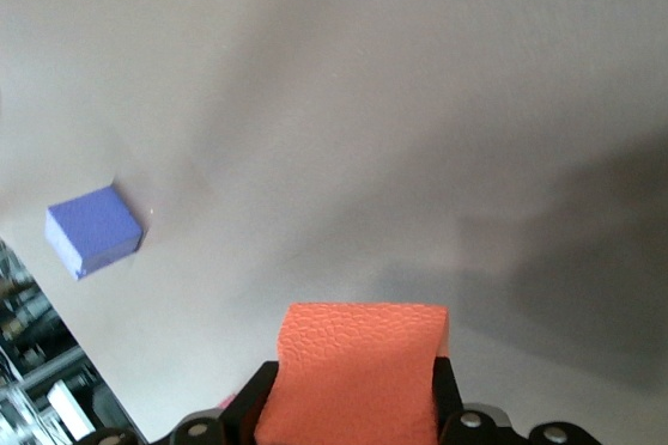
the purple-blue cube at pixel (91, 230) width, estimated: 3 inches
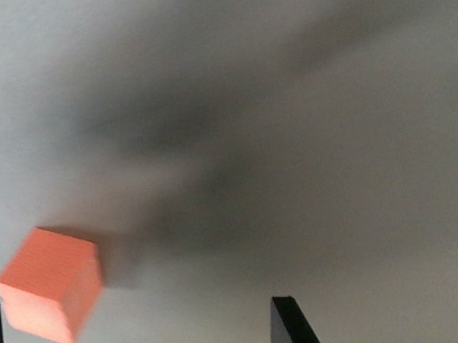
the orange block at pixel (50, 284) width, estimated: 3 inches
